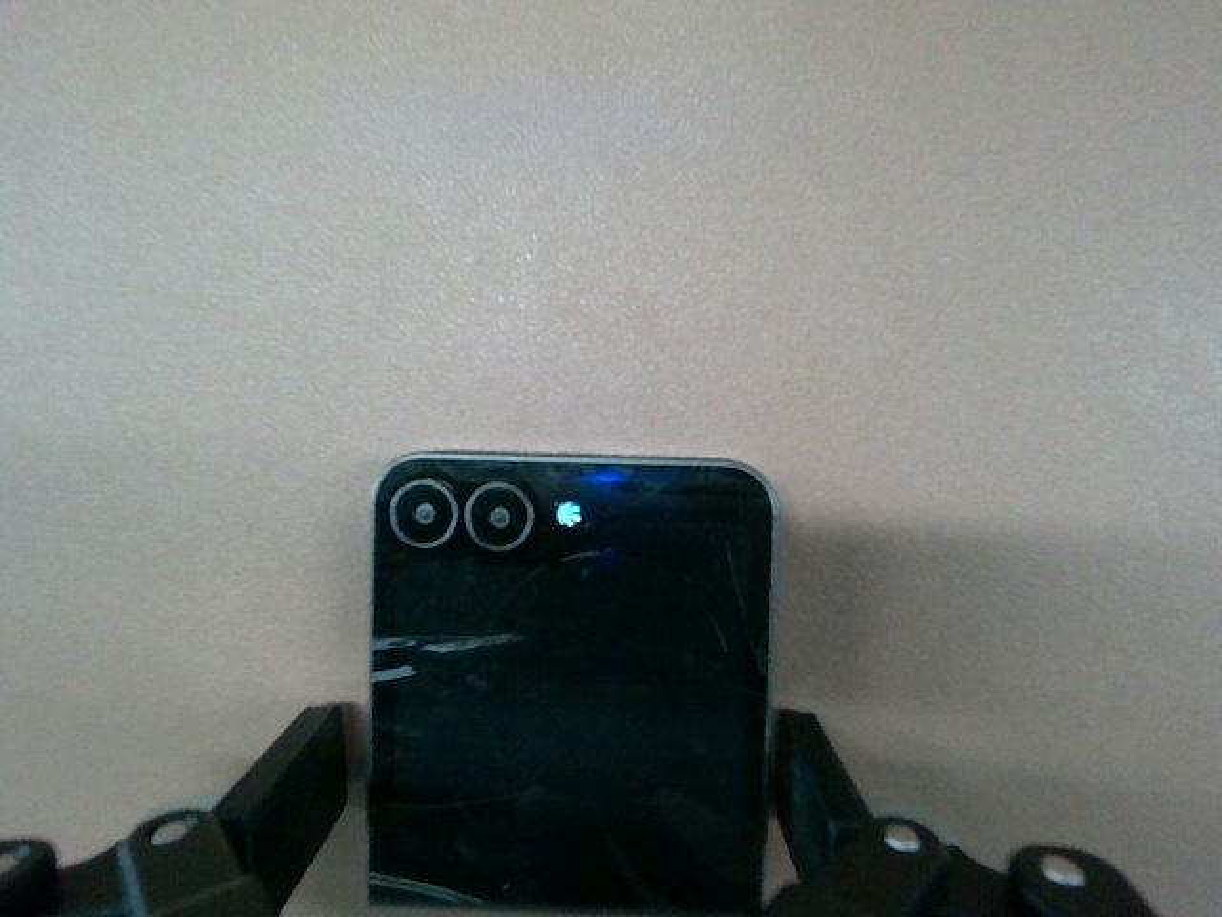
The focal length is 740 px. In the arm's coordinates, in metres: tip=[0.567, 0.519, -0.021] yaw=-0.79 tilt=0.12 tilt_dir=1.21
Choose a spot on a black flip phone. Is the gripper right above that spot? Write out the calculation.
Black flip phone: at (571, 681)
Spot straight below the gripper: (567, 730)
Error right in the image: about 0.004 m
Error up in the image: about 0.020 m
Image right, in the arm's axes = (cos(yaw), sin(yaw)) = (cos(-0.79), sin(-0.79)) = (0.704, -0.710)
Image up, in the arm's axes = (-sin(yaw), cos(yaw)) = (0.710, 0.704)
Move = error right * image right + error up * image up = 0.004 * (0.704, -0.710) + 0.020 * (0.710, 0.704) = (0.017, 0.011) m
New position = tip + move = (0.567, 0.519) + (0.017, 0.011) = (0.584, 0.530) m
Distance to move = sqrt(0.017^2 + 0.011^2) = 0.02025 m
Lined up (within 0.02 m)? 0.02025 >= 0.02, so no
